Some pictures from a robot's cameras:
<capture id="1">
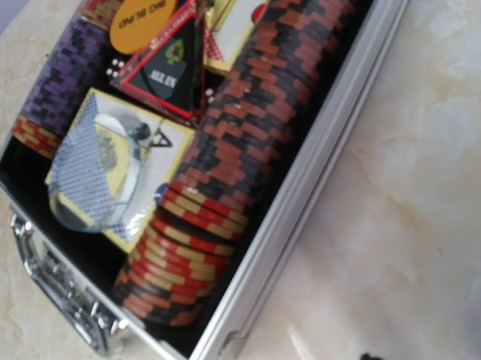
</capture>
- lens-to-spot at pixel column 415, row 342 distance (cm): 13.0
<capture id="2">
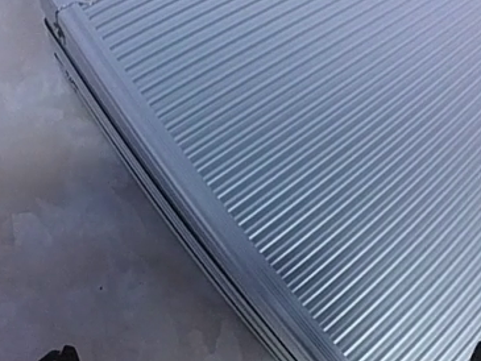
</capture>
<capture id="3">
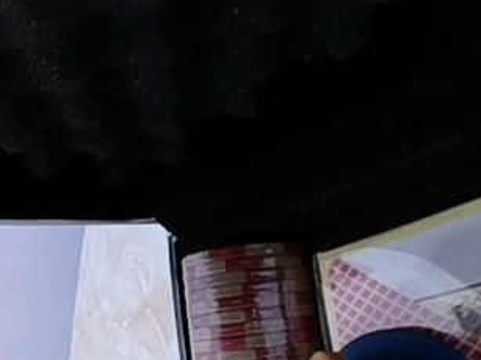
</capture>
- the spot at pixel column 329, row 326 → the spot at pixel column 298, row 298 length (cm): 1.1
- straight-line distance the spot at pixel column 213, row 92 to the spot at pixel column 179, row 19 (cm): 3.5
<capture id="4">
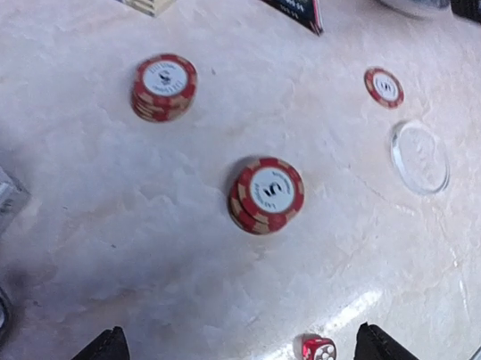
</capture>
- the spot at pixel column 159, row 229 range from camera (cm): 17.2
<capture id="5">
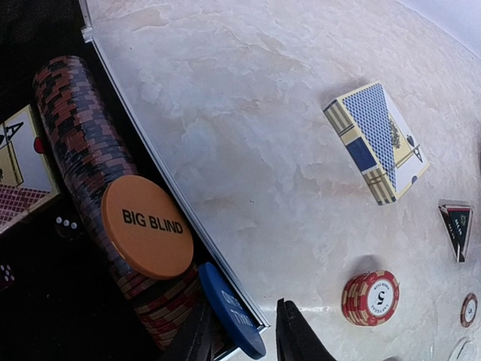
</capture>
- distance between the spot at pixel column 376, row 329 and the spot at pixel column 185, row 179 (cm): 18.3
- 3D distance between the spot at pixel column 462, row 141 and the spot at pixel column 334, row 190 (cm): 23.4
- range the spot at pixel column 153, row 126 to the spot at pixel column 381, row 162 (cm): 16.5
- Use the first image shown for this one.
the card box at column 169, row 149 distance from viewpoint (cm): 17.6
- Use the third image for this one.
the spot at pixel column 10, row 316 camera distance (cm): 31.4
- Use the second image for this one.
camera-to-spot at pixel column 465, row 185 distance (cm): 14.6
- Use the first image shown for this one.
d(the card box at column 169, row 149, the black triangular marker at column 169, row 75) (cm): 4.0
